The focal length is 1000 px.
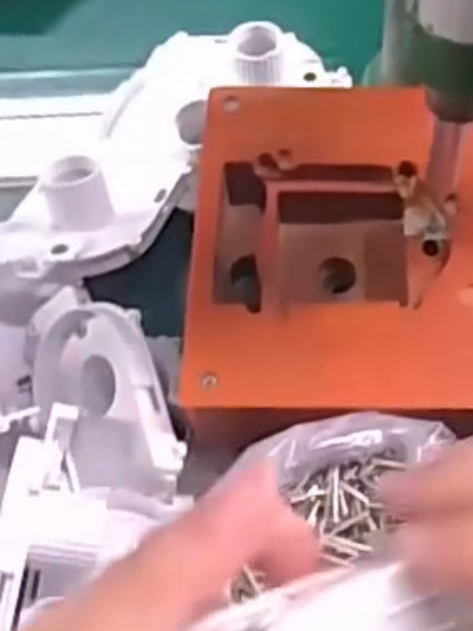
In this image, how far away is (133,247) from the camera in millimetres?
434

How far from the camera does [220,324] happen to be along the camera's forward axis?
376mm

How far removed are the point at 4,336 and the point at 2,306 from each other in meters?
0.014

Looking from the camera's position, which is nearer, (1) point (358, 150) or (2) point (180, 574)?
(2) point (180, 574)

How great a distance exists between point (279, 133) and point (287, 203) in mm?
29

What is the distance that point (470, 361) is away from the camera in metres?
0.360

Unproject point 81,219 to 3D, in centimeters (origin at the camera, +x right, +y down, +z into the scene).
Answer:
(-6.6, -4.1, 44.8)

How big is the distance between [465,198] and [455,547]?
0.800 ft

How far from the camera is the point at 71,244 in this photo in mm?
438

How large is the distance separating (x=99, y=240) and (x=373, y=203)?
116 mm

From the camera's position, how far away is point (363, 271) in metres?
0.416

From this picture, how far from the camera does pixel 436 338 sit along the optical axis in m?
0.366

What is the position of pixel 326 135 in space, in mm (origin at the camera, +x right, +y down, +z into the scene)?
(37, -74, 414)

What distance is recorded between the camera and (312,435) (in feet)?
1.110

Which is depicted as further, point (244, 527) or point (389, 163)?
point (389, 163)

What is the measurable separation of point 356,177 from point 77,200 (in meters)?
0.122

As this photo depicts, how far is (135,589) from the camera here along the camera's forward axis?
0.187m

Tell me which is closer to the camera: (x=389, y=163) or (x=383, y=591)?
(x=383, y=591)

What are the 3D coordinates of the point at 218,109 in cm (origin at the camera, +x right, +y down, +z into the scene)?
(-0.6, -8.4, 42.1)

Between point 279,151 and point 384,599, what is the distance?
25.5 centimetres

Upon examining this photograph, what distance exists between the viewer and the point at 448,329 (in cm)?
36.6
